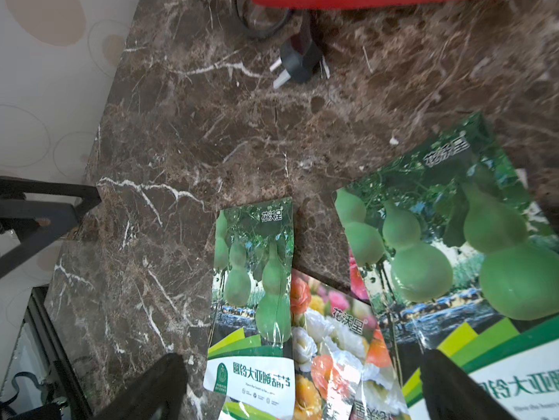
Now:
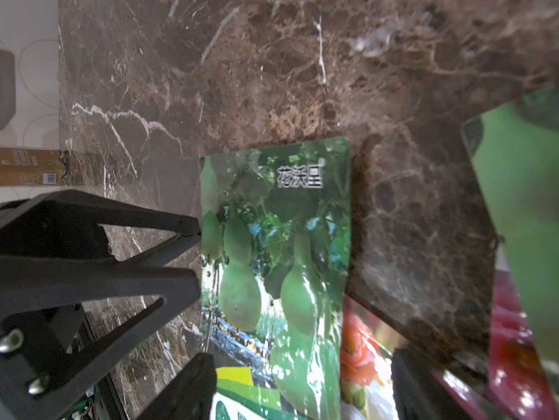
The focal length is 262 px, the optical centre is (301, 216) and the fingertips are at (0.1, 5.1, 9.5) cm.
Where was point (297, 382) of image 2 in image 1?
[270, 324]
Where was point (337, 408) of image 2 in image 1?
[290, 330]
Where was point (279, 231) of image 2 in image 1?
[261, 243]
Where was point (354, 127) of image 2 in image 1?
[299, 195]
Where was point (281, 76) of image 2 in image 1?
[268, 172]
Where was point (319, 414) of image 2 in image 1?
[281, 338]
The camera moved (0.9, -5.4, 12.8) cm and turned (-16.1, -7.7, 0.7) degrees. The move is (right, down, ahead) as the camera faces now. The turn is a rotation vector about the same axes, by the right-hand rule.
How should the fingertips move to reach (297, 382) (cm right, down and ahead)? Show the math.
In image 1: (270, 324)
Lens distortion: small
Corrected for the turn = (270, 324) rotated by (16.1, 7.7, -0.7) degrees = (307, 245)
Parallax in y = 245 - 382 = -137 px
Pixels from centre = 245 - 216 = 29 px
Depth = (focal length * move down - pixels from centre * move ahead) / parallax = (262 * (-5.4) - 29 * 12.8) / (-137) = (-1414.8 - 371.2) / (-137) = -1786 / (-137) = 13.0 cm
Right of the camera ≈ -0.2 cm
Down from the camera ≈ 7.7 cm
Offset = (right, down, depth) - fingertips = (-0.2, 7.7, 13.0) - (0.1, 5.1, 9.5) = (-0.3, 2.6, 3.5) cm
Would the fingertips close on that exact spot? no
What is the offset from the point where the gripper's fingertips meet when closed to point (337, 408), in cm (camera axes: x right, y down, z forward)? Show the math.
In image 1: (290, 330)
Lens distortion: small
Corrected for the turn = (290, 330) rotated by (16.1, 7.7, -0.7) degrees = (326, 250)
Parallax in y = 250 - 408 = -158 px
Pixels from centre = 250 - 216 = 34 px
Depth = (focal length * move down - pixels from centre * move ahead) / parallax = (262 * (-5.4) - 34 * 12.8) / (-158) = (-1414.8 - 435.2) / (-158) = -1850 / (-158) = 11.7 cm
Right of the camera ≈ 1.6 cm
Down from the camera ≈ 8.1 cm
Offset = (right, down, depth) - fingertips = (1.6, 8.1, 11.7) - (0.1, 5.1, 9.5) = (1.5, 3.0, 2.2) cm
Would the fingertips close on that exact spot? no
